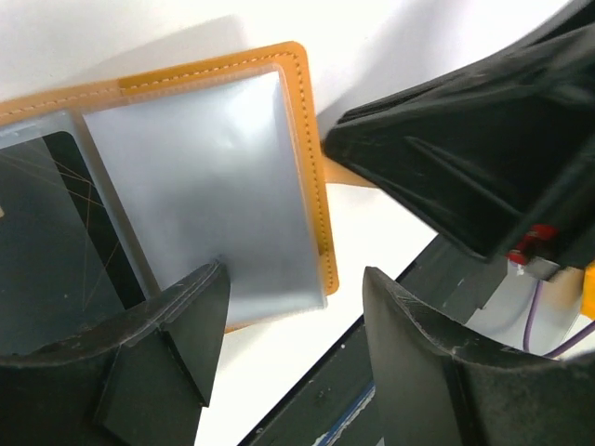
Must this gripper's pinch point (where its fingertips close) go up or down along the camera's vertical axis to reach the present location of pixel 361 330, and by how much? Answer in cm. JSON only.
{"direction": "down", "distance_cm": 5.2}

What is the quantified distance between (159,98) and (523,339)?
58.9cm

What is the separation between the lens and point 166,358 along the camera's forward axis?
0.086 meters

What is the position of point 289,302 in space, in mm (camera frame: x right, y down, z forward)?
(-3, 34, 173)

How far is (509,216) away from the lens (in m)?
0.141

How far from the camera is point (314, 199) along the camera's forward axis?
165mm

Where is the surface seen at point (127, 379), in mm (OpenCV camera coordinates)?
(-29, 26, 68)

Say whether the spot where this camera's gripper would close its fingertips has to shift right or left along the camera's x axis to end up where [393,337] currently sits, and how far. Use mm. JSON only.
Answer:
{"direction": "right", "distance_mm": 22}

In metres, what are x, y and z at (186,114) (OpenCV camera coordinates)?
(-0.036, -0.035, 0.131)

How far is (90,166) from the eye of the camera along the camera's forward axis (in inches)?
4.69

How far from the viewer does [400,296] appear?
0.349 ft

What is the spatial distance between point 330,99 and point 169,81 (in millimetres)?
82

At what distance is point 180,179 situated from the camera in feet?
0.450

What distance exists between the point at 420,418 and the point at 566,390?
0.038 m

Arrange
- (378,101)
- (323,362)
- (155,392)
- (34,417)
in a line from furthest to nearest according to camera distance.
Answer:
(323,362) > (378,101) > (155,392) > (34,417)

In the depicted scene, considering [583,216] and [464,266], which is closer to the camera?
[583,216]

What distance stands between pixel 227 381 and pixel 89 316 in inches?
3.58

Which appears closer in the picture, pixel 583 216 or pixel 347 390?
pixel 583 216

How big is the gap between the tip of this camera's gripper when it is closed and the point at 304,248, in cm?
1.9

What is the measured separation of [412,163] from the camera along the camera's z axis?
0.152m

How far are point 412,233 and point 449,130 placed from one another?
14.3 centimetres

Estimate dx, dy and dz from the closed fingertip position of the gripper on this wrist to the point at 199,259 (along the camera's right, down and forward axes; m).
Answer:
(-0.035, -0.005, 0.001)

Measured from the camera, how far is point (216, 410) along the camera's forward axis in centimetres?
19.8

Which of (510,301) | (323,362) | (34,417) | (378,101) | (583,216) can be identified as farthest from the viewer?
(510,301)

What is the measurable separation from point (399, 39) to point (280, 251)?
132 mm

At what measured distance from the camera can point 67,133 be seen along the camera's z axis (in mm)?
113

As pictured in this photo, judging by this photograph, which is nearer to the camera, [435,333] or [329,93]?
[435,333]
